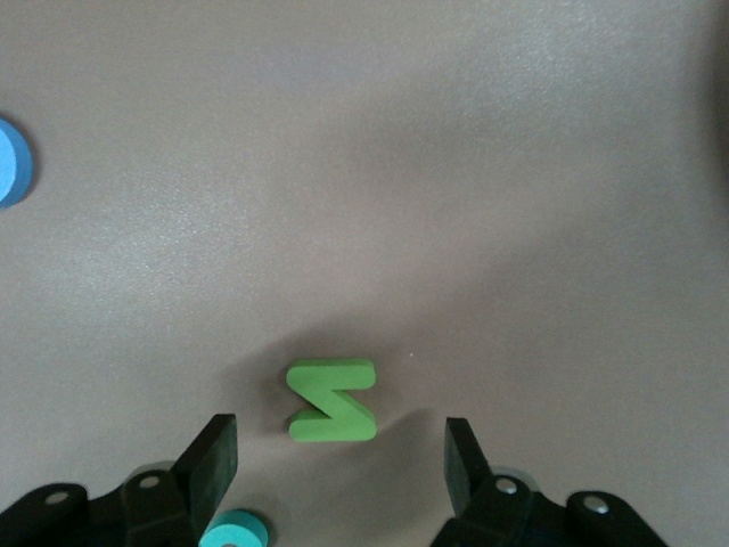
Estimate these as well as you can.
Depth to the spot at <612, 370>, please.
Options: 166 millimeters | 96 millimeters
166 millimeters
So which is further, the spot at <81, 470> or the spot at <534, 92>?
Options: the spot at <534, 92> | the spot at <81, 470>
the spot at <81, 470>
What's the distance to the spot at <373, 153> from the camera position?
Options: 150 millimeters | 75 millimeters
150 millimeters
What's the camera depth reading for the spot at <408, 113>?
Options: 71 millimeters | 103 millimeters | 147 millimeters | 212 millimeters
147 millimeters
